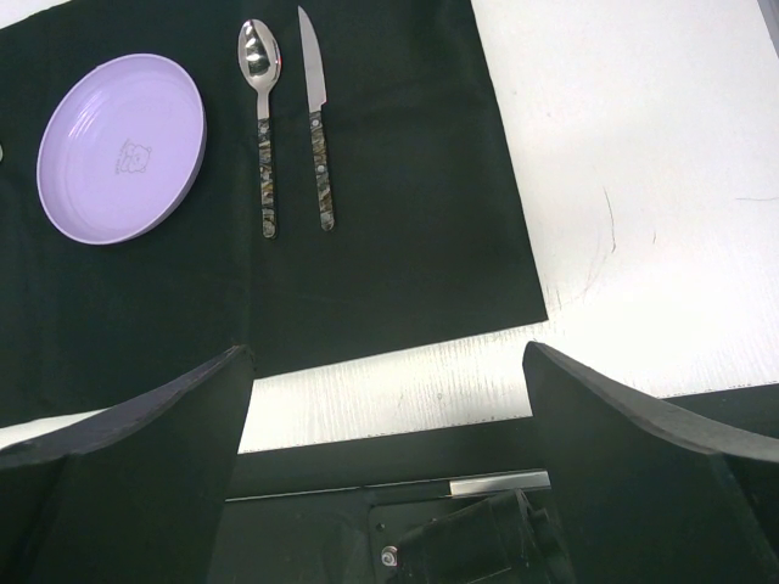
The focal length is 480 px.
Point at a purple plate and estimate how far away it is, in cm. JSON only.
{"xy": [123, 145], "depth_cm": 48.3}
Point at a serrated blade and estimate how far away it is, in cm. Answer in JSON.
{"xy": [312, 57], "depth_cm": 44.0}
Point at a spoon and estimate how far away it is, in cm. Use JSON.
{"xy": [258, 48], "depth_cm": 43.7}
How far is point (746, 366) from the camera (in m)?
0.31
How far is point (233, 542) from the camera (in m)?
0.38
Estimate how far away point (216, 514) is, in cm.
11.8
